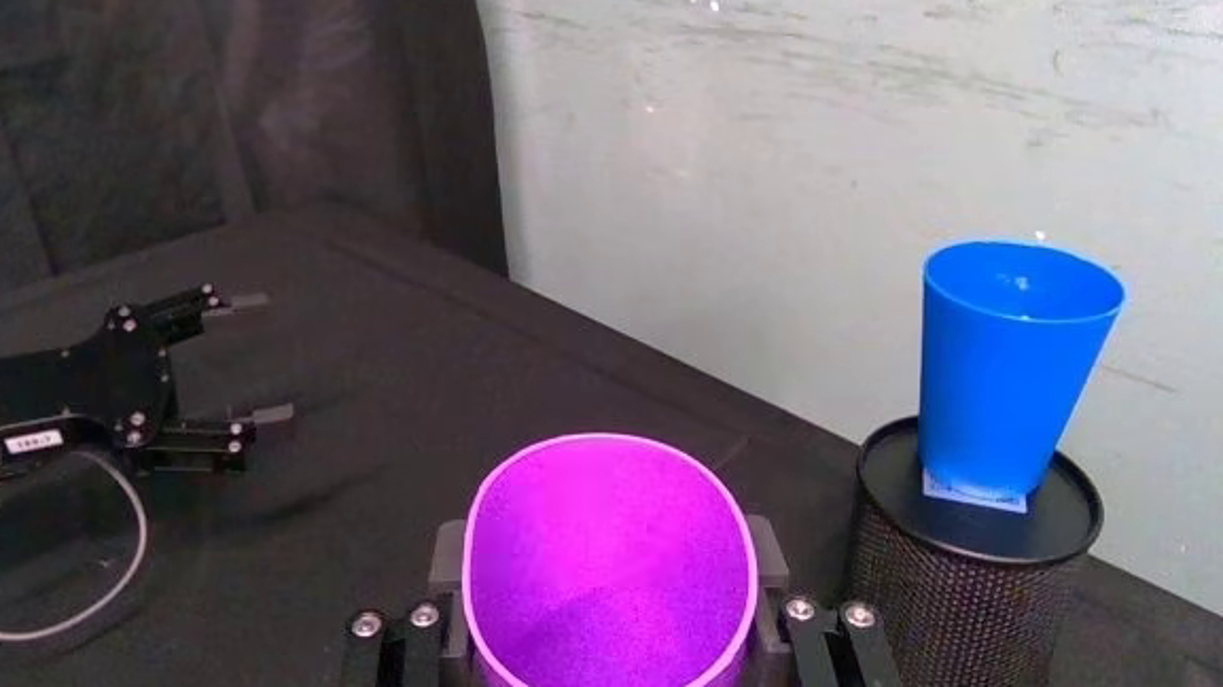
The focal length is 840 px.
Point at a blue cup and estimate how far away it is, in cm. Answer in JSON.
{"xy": [1007, 389], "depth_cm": 27.8}
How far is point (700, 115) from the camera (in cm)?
84.3
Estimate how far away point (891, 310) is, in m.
0.749
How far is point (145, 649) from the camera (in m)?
0.382
